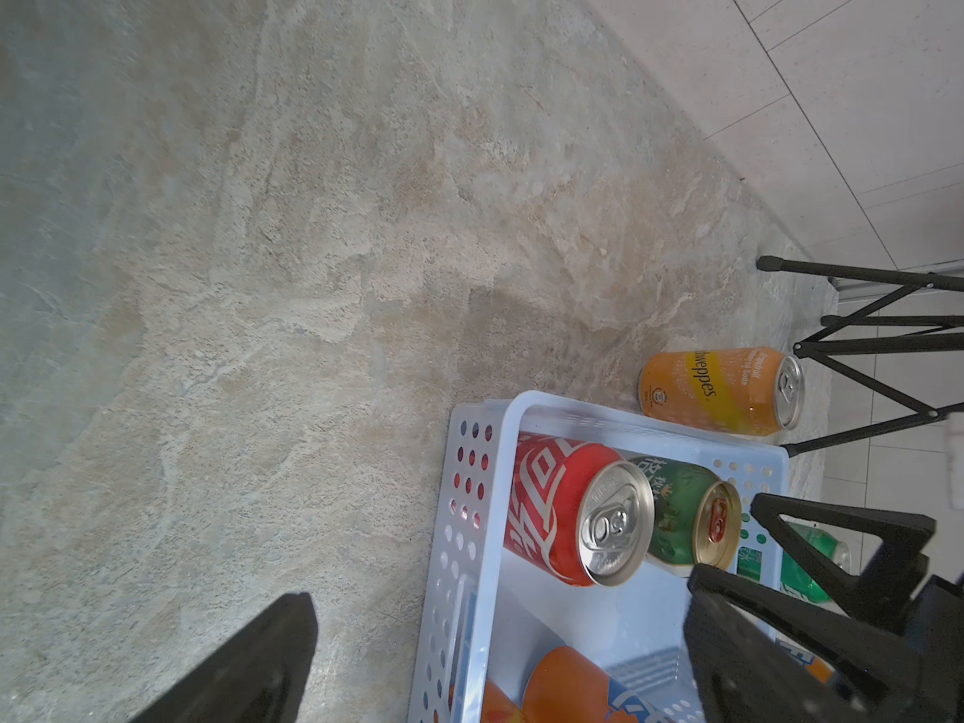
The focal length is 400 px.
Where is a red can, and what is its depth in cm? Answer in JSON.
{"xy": [581, 513], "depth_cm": 17.0}
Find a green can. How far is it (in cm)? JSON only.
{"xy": [697, 503], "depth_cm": 22.6}
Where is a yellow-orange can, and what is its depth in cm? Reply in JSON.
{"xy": [725, 390], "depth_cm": 30.4}
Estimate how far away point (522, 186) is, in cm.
29.3
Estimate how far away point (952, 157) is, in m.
0.440
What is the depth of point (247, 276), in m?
0.197
